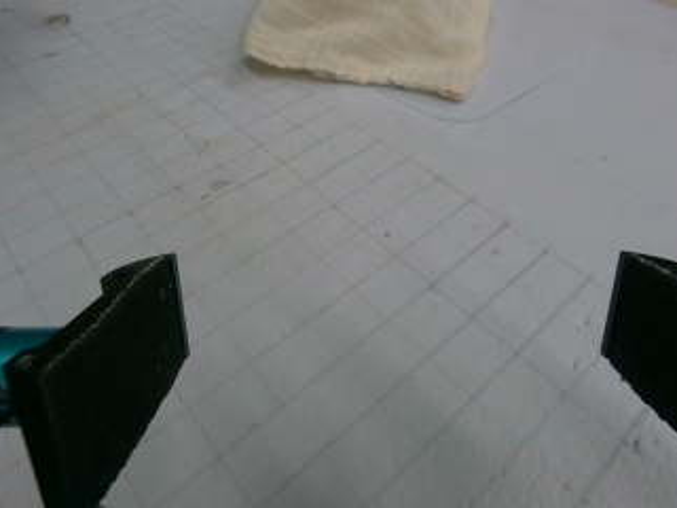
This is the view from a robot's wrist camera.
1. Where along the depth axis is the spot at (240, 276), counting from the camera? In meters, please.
Depth: 0.180 meters.
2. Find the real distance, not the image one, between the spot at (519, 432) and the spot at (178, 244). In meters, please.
0.145 meters
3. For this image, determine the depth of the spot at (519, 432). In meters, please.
Roughly 0.139 meters.
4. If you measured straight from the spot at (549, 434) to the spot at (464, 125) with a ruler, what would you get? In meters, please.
I'd say 0.158 meters.
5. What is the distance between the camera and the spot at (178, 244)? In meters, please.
Looks like 0.192 meters.
